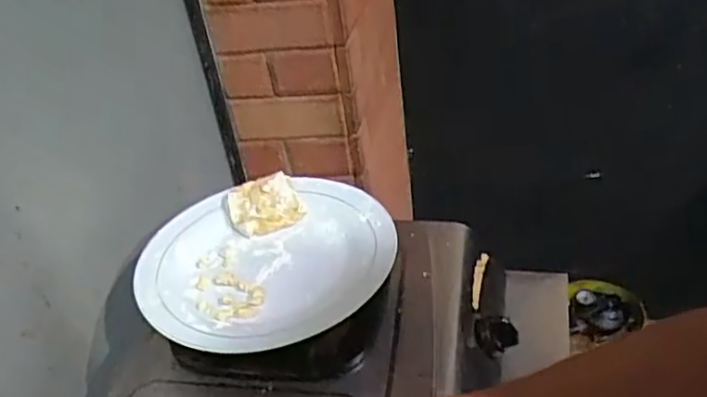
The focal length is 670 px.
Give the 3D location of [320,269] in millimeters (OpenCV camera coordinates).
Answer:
(-32, 70, 657)

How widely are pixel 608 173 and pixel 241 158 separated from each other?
0.833m

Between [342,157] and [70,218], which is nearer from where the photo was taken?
[70,218]

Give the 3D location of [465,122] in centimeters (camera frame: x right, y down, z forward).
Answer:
(22.2, -15.0, 132.6)

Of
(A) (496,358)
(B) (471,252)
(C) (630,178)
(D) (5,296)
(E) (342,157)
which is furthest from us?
(C) (630,178)

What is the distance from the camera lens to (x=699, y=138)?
1382 mm

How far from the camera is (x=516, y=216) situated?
154.3 centimetres

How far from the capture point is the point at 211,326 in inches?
23.95

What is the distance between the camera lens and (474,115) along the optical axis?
1.304 metres

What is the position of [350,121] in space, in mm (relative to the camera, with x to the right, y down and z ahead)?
(-5, -113, 971)

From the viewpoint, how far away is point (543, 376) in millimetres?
324

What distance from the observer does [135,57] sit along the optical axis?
0.855 meters

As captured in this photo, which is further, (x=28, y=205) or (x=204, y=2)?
(x=204, y=2)

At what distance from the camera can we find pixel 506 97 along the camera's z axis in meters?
1.277

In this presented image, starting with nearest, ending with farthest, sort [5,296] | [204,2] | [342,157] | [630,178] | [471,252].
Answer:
1. [5,296]
2. [471,252]
3. [204,2]
4. [342,157]
5. [630,178]

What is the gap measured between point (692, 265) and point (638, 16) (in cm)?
83.7

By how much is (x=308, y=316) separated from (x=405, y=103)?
782 mm

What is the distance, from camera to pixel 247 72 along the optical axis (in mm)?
929

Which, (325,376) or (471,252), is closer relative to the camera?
(325,376)

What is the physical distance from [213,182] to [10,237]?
0.405 meters

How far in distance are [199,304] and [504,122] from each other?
0.939 meters

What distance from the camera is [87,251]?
0.705 m

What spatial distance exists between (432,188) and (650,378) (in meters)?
1.173
